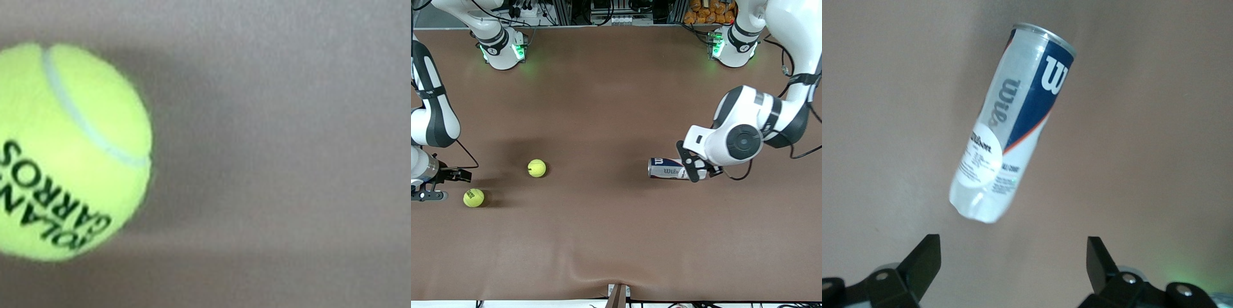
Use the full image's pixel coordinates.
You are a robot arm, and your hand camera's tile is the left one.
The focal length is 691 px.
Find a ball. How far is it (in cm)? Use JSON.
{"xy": [45, 154], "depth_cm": 20.1}
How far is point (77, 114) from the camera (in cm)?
20.5
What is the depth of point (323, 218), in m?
0.26
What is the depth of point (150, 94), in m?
0.25
